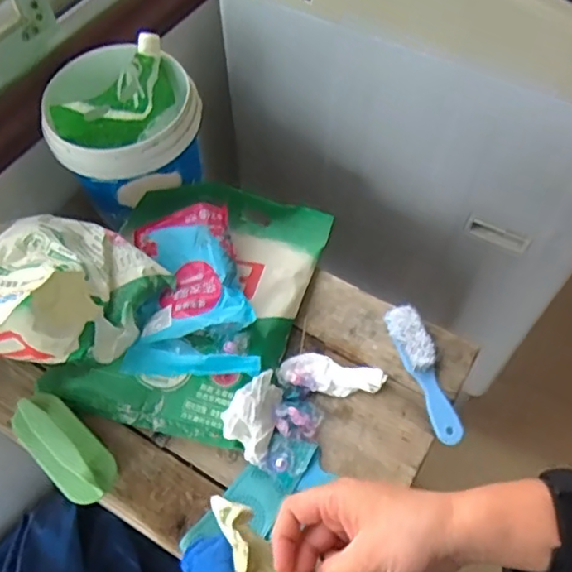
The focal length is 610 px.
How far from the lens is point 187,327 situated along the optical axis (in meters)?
0.654

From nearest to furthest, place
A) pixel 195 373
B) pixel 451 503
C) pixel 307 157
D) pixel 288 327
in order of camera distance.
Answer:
pixel 451 503, pixel 195 373, pixel 288 327, pixel 307 157

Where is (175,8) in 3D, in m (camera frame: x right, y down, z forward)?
(-0.150, -0.377, 0.837)

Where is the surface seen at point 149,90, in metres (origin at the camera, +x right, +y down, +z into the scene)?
(-0.153, -0.219, 0.689)

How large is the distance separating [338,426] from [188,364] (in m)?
0.175

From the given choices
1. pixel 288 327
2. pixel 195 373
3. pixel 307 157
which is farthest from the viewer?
pixel 307 157

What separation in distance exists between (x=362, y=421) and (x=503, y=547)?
0.301 m

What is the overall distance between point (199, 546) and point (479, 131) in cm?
54.8

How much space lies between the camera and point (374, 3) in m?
0.668

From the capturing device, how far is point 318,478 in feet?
2.061

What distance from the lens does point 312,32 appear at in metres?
0.740

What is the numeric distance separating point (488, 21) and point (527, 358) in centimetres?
101.2

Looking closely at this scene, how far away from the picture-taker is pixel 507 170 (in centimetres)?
75.2

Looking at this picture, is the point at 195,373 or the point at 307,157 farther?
the point at 307,157

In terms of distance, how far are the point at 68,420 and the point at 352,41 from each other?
0.528m

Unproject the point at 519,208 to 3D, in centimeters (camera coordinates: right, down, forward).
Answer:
(30.0, -10.0, 79.0)

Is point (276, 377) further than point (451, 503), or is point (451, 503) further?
point (276, 377)

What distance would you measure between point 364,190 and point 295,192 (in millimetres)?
142

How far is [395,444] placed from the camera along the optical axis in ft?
2.157

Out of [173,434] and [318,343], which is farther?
[318,343]

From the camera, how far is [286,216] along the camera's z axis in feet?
2.548

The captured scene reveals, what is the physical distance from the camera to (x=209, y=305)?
66.9cm

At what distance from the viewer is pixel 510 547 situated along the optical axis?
1.210 ft
